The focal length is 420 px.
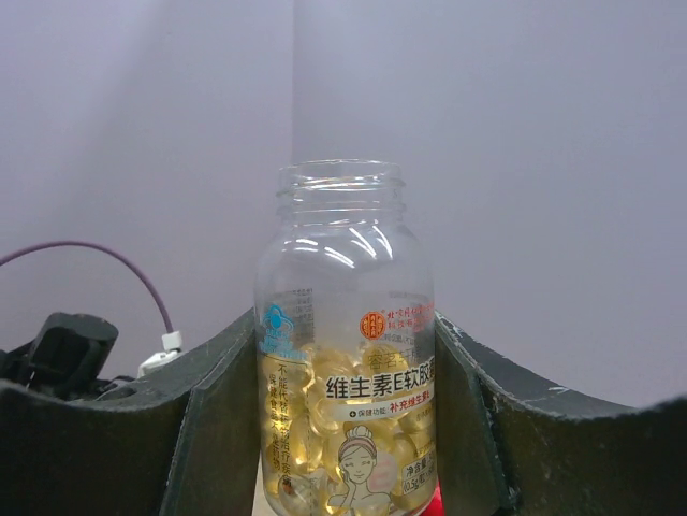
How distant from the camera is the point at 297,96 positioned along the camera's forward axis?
975 mm

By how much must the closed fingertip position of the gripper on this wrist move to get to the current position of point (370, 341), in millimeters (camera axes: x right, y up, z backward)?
(6, 0, 51)

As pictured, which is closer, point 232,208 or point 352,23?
point 352,23

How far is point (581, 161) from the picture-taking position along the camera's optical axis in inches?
24.30

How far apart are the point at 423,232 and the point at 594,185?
1.024ft

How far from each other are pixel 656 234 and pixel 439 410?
0.611m

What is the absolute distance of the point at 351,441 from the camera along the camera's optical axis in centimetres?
9.8

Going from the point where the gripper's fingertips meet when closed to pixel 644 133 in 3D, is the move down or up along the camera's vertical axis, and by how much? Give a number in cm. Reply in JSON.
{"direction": "up", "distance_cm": 19.3}

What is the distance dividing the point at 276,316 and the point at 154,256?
0.855 meters

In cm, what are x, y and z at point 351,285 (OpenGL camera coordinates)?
(0.0, -0.5, -10.0)

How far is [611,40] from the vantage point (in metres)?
0.560

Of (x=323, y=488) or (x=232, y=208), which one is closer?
(x=323, y=488)

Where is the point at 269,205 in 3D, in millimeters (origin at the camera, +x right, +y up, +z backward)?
(-204, 146, -1052)

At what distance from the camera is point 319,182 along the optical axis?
0.348 feet

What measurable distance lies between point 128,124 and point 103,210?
16.4cm

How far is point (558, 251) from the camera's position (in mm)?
668

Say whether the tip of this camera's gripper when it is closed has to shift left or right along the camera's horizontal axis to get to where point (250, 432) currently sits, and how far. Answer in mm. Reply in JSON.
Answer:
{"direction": "left", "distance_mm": 24}

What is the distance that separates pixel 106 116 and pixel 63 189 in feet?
0.484

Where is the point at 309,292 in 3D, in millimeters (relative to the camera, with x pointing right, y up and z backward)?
(-10, -7, -101)

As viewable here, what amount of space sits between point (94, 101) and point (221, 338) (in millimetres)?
791

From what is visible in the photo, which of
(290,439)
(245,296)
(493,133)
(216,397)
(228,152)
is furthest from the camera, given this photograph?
(245,296)

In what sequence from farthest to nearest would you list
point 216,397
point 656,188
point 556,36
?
point 556,36 → point 656,188 → point 216,397

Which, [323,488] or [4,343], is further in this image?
[4,343]

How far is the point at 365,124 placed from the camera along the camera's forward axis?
86.4 cm

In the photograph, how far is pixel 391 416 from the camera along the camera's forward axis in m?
0.100

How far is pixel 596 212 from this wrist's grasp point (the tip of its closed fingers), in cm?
60.0

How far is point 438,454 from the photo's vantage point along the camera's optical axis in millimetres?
114
